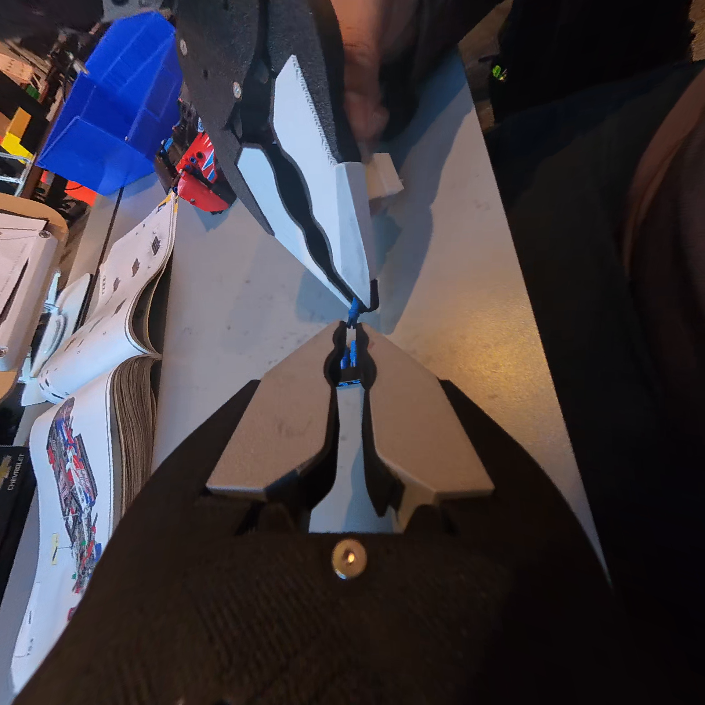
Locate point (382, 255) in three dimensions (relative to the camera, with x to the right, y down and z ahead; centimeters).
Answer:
(1.9, -6.0, 18.2)

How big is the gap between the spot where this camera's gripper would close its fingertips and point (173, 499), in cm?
10.8

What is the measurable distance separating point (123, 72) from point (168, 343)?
1.977 ft

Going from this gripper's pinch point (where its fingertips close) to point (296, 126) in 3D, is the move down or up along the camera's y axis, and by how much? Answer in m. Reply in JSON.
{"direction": "up", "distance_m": 0.078}

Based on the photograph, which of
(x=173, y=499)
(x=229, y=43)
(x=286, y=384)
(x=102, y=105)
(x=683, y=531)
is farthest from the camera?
(x=102, y=105)

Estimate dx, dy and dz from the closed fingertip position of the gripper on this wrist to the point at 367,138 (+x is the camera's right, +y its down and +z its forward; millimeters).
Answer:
(8, -96, 1)

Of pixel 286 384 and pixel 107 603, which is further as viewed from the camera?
pixel 286 384

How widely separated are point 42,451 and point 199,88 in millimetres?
382

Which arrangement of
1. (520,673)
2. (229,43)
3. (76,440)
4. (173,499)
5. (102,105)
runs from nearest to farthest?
(520,673) < (173,499) < (229,43) < (76,440) < (102,105)

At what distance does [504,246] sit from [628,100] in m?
0.193

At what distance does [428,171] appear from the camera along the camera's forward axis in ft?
0.592

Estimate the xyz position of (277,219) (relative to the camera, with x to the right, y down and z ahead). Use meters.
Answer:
(-0.040, -0.070, 0.155)

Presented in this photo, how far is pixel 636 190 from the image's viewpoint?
7.63 inches

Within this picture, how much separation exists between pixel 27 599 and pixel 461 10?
62.3 centimetres

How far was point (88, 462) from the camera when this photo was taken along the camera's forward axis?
0.257m

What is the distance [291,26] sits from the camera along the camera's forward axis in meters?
0.105

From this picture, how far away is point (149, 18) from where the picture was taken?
1.447 feet

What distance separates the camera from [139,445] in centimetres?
25.2

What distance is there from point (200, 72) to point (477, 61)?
136.4cm

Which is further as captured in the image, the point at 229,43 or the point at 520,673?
the point at 229,43

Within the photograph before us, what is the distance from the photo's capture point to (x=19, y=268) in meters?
0.411

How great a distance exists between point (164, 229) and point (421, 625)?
0.472 metres

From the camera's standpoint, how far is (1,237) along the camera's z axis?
1.377 feet

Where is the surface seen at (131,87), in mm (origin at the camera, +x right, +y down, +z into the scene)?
(-421, -504, 564)

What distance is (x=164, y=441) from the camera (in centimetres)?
25.4

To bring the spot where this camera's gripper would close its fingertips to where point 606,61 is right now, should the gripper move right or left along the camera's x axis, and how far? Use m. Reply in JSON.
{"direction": "right", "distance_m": 0.544}

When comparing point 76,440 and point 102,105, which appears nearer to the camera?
point 76,440
